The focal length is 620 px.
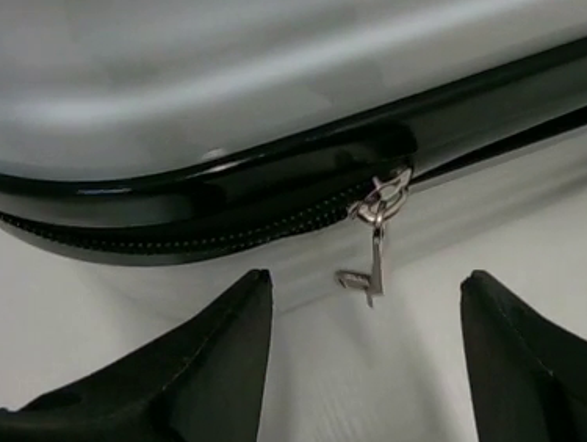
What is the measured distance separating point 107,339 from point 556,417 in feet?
0.643

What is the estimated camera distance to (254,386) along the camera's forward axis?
139mm

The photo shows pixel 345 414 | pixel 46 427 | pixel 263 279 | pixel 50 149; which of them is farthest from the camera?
pixel 345 414

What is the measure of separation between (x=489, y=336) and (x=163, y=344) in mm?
62

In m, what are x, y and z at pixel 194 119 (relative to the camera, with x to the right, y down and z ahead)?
(-0.015, -0.016, 0.100)

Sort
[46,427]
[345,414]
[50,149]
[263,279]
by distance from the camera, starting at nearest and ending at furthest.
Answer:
[46,427], [50,149], [263,279], [345,414]

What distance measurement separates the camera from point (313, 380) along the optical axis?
23.1 cm

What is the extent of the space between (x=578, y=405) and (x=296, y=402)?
0.169 m

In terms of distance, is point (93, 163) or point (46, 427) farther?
point (93, 163)

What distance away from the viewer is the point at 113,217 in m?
0.110

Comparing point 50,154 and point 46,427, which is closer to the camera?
point 46,427

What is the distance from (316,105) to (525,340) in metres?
0.053

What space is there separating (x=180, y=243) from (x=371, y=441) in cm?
13.6

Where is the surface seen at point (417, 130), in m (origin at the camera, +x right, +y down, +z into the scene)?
(0.024, -0.017, 0.116)

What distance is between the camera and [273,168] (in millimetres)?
109

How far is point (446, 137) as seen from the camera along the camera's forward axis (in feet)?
0.400

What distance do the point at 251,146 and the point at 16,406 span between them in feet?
0.574

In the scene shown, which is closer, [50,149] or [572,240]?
[50,149]

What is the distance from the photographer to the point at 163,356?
99 millimetres

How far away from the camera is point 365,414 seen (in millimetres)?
225

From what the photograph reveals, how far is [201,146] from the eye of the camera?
104 mm

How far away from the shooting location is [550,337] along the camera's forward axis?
0.099 meters

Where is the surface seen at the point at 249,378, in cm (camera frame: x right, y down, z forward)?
(-0.9, 3.3, 13.3)
